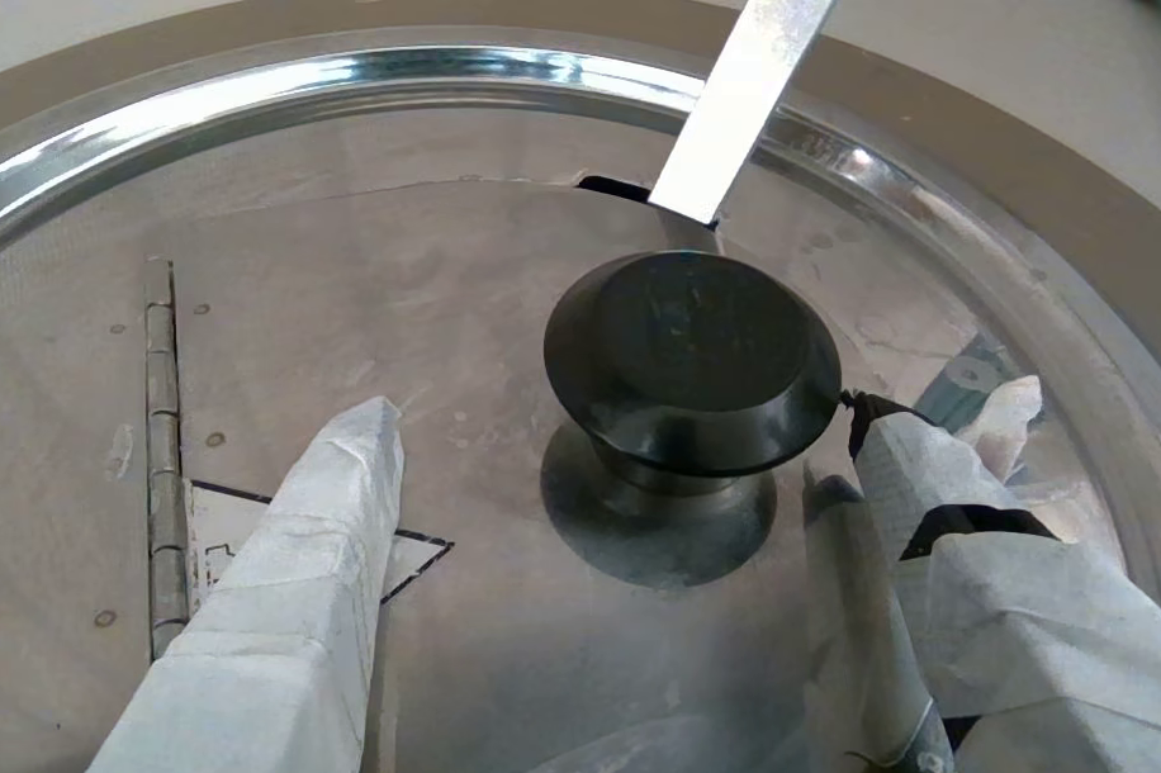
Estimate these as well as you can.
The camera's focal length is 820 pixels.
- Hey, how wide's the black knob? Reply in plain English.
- About 4.1 centimetres.
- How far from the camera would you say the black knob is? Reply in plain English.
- Depth: 11.4 centimetres.
